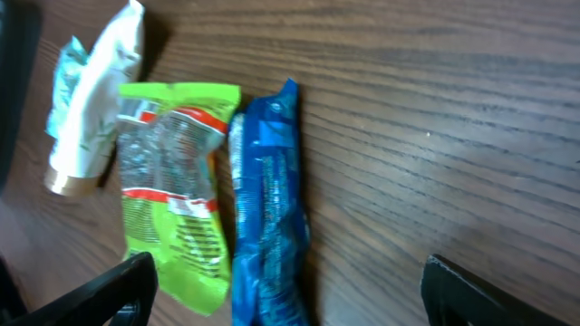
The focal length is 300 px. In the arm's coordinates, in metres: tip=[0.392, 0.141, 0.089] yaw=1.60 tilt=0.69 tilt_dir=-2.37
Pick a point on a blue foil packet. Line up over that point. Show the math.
Blue foil packet: pixel (267, 225)
Where the gripper would land: (366, 227)
Offset right in the picture ≈ -0.046 m
Offset up in the picture ≈ 0.002 m
Picture right, in the arm's axes = (cos(yaw), sin(yaw)) = (cos(1.60), sin(1.60)) = (-0.029, 1.000)
Picture up, in the arm's axes = (-sin(yaw), cos(yaw)) = (-1.000, -0.029)
Move = offset right × picture right + offset up × picture up = -0.046 × (-0.029, 1.000) + 0.002 × (-1.000, -0.029) = (-0.001, -0.046) m
New position = tip + move = (0.392, 0.141) + (-0.001, -0.046) = (0.391, 0.095) m
Length of the move = √((-0.001)² + (-0.046)²) = 0.046 m
Lined up before the move (within 0.02 m)? 0.046 ≥ 0.02, so no
